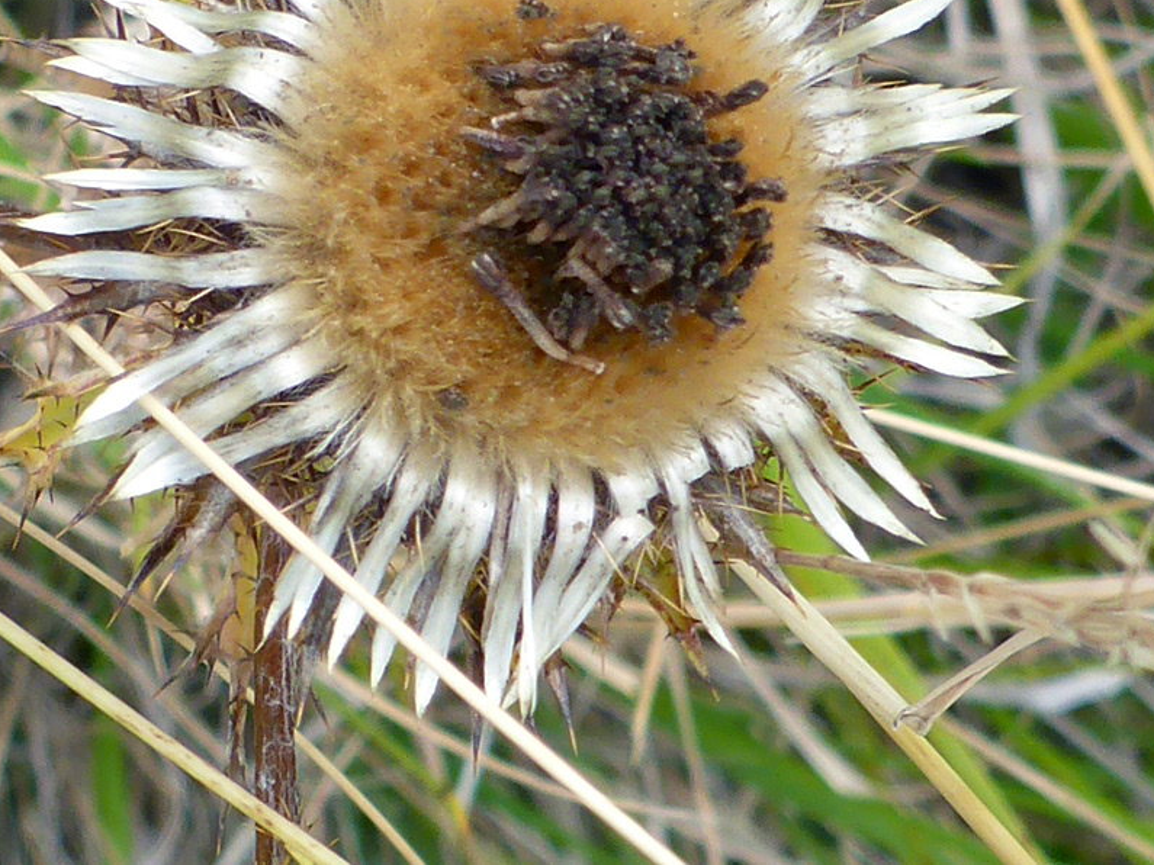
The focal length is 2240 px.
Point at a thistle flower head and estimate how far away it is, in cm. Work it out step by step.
Location: (516, 214)
Edges: (45, 96), (993, 347)
Size in the image = √((993 - 45)² + (347 - 96)²) = 981 px
Physical size ≈ 3.8 cm
Distance = focal length · physical size / size in the image = 2240 · 3.8 / 981 = 8.7 cm
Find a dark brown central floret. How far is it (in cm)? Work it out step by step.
Location: (616, 192)
Edges: (537, 0), (662, 341)
Size in the image = √((662 - 537)² + (341 - 0)²) = 363 px
Physical size ≈ 1.4 cm
Distance = focal length · physical size / size in the image = 2240 · 1.4 / 363 = 8.6 cm
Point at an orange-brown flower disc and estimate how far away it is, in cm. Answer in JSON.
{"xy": [443, 180], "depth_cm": 8.5}
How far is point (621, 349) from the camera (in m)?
0.087
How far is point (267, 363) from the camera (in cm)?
8.5
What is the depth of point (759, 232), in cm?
8.8
